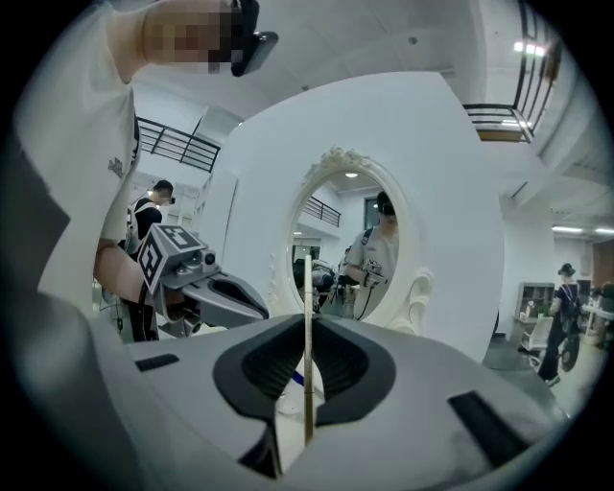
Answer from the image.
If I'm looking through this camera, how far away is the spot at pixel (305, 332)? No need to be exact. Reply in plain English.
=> The range from the camera to the spot at pixel (305, 332) is 10 centimetres.
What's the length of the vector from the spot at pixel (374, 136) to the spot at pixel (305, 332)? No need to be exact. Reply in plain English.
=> The 3D distance between the spot at pixel (374, 136) and the spot at pixel (305, 332) comes to 60 centimetres.
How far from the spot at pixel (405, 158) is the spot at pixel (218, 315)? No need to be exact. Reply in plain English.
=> The real-world distance between the spot at pixel (218, 315) and the spot at pixel (405, 158) is approximately 55 centimetres.
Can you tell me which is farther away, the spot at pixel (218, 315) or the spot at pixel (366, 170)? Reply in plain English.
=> Ranking the spot at pixel (218, 315) and the spot at pixel (366, 170) by depth, the farther comes out as the spot at pixel (366, 170).
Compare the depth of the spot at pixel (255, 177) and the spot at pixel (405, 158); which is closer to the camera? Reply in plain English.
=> Between the spot at pixel (405, 158) and the spot at pixel (255, 177), the nearer to the camera turns out to be the spot at pixel (405, 158).
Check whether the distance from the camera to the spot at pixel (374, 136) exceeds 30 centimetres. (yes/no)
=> Yes
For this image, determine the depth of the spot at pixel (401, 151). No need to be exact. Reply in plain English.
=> From where the picture was taken, the spot at pixel (401, 151) is about 35 centimetres away.
